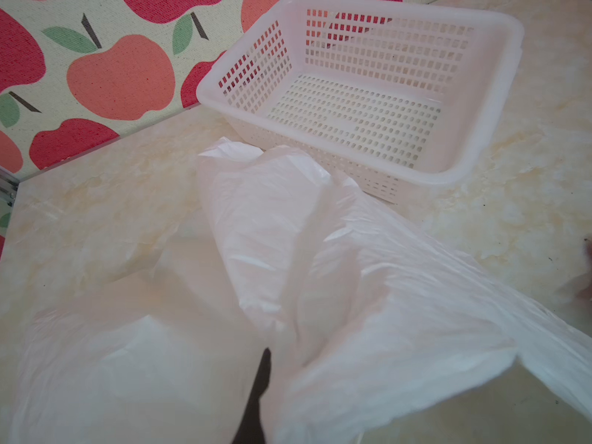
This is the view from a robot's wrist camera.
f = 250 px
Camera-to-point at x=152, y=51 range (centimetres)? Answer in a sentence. The camera is 43.3cm from the point at x=152, y=51.
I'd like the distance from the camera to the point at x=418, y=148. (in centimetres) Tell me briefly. 37.8cm.
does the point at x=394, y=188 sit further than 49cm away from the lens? No
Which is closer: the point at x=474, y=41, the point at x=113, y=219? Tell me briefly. Should be the point at x=474, y=41.
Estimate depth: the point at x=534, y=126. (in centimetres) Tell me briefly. 37.3cm.
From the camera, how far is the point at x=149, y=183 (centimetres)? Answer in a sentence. The depth is 42.0cm.
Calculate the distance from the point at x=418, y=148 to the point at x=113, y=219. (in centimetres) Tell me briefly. Just about 49.6cm.
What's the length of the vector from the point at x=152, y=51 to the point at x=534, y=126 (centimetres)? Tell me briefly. Somewhere around 62.3cm.
